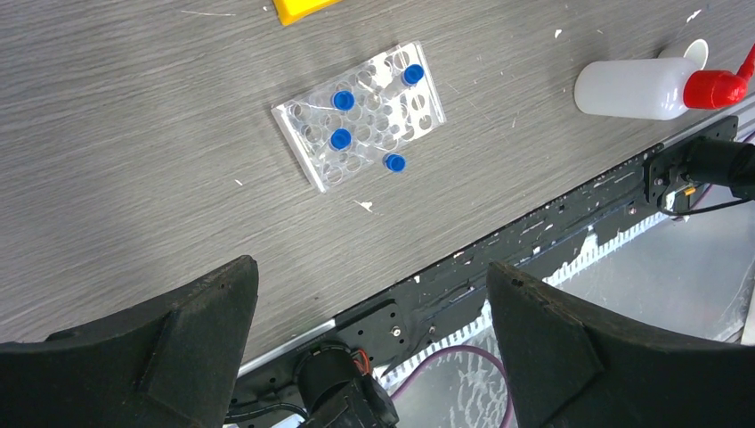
Suppose a sheet of paper hides the photo's left half. Would most of the lid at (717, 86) be hidden?
no
If the hand sits mid-frame, which side of it, left or right, has more room to spare because of the lid?
left
